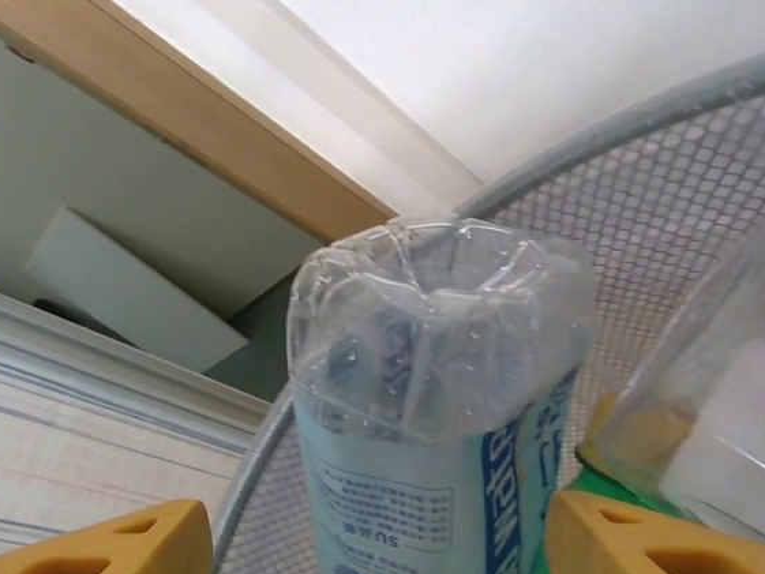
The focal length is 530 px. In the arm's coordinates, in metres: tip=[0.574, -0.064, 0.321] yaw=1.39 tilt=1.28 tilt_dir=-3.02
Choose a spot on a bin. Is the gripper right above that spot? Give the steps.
Bin: at (648, 205)
Going straight down, the gripper lands at: (421, 535)
Gap right in the picture ≈ 0.057 m
Gap up in the picture ≈ 0.064 m
Picture right, in the arm's axes = (cos(yaw), sin(yaw)) = (cos(1.39), sin(1.39)) = (0.180, 0.984)
Picture up, in the arm's axes = (-sin(yaw), cos(yaw)) = (-0.984, 0.180)
Move = gap right × picture right + gap up × picture up = 0.057 × (0.180, 0.984) + 0.064 × (-0.984, 0.180) = (-0.053, 0.068) m
Target = tip + move = (0.574, -0.064) + (-0.053, 0.068) = (0.521, 0.004) m
Distance to move = √((-0.053)² + 0.068²) = 0.086 m
Lined up (within 0.02 m)? 0.086 ≥ 0.02, so no
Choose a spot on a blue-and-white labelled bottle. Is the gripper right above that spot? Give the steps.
Blue-and-white labelled bottle: at (437, 451)
Going straight down, the gripper lands at: (421, 535)
Gap right in the picture ≈ 0.013 m
Gap up in the picture ≈ 0.008 m
Picture right, in the arm's axes = (cos(yaw), sin(yaw)) = (cos(1.39), sin(1.39)) = (0.180, 0.984)
Picture up, in the arm's axes = (-sin(yaw), cos(yaw)) = (-0.984, 0.180)
Move = gap right × picture right + gap up × picture up = 0.013 × (0.180, 0.984) + 0.008 × (-0.984, 0.180) = (-0.006, 0.014) m
Target = tip + move = (0.574, -0.064) + (-0.006, 0.014) = (0.568, -0.050) m
Distance to move = √((-0.006)² + 0.014²) = 0.015 m
Lined up (within 0.02 m)? 0.015 < 0.02, so yes
